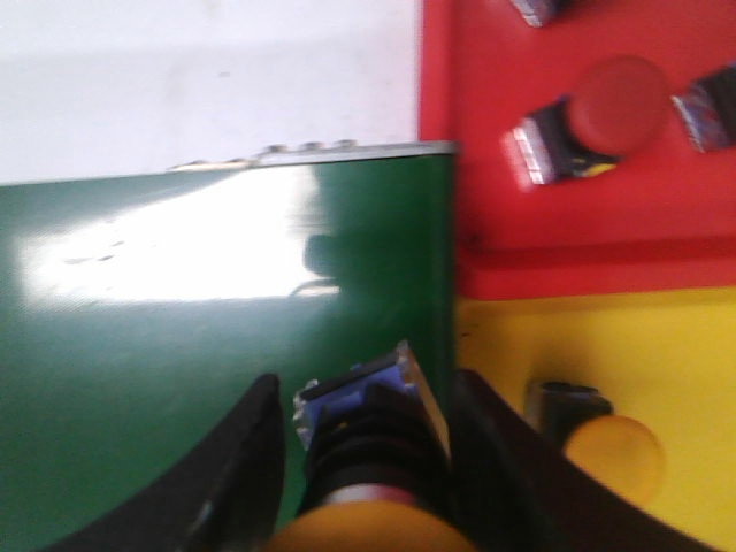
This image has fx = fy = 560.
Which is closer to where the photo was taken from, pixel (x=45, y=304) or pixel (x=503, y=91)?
Pixel (x=45, y=304).

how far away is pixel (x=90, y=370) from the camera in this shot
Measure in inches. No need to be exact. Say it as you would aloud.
Nine inches.

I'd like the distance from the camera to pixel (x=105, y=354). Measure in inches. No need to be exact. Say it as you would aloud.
Nine inches.

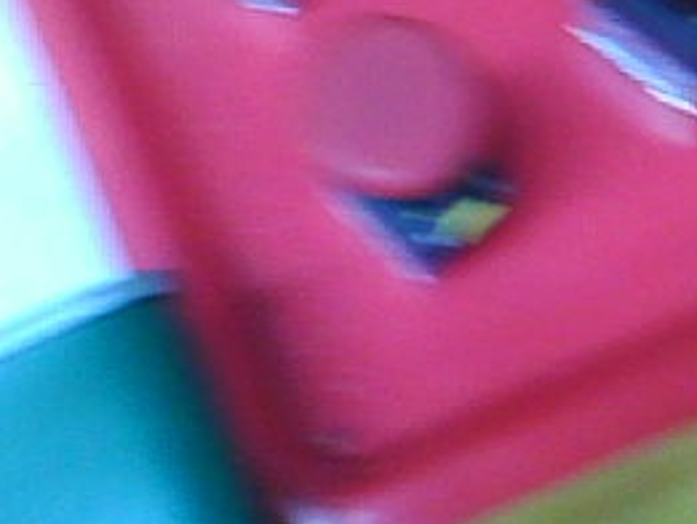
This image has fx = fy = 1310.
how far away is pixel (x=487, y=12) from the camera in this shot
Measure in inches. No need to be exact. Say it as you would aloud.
Fourteen inches.

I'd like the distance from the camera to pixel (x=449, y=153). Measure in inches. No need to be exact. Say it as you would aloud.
Ten inches.

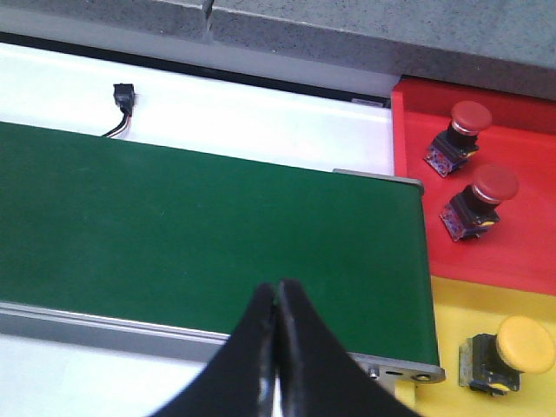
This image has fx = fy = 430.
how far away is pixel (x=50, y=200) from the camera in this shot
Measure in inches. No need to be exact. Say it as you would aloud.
Thirteen inches.

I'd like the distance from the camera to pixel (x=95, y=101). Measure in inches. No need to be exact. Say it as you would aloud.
Nineteen inches.

